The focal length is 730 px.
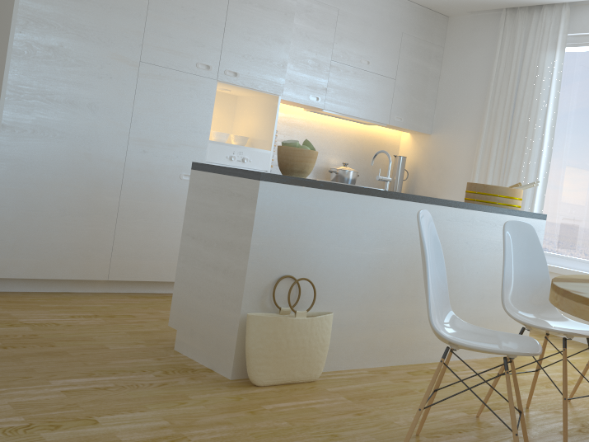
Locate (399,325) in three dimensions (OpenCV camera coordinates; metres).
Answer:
(0.58, 0.57, 4.02)

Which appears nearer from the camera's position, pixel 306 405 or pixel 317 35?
pixel 306 405

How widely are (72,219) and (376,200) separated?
6.64 feet

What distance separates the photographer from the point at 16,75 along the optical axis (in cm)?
432

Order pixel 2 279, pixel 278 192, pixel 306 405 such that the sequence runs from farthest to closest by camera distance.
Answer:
pixel 2 279 > pixel 278 192 > pixel 306 405

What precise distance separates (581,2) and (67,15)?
402 centimetres

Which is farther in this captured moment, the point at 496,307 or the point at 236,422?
the point at 496,307

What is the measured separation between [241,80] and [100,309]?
1.94 m

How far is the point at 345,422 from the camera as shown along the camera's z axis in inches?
117

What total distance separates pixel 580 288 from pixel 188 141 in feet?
10.8

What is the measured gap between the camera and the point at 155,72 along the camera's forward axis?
16.0 feet

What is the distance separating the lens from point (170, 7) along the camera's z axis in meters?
4.86

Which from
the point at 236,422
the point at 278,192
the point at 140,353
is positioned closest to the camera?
the point at 236,422

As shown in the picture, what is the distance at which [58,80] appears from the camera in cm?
448

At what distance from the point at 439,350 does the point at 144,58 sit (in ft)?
8.68

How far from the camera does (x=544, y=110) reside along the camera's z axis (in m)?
6.00

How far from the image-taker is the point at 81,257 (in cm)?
473

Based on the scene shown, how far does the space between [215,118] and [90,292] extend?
1771mm

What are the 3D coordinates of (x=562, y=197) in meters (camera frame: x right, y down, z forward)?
(2.22, -0.19, 5.96)

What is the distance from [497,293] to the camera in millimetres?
4578

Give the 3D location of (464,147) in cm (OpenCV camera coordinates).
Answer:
(157, -68, 666)

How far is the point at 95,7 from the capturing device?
4552 mm

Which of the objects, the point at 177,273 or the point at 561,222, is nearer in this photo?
the point at 177,273
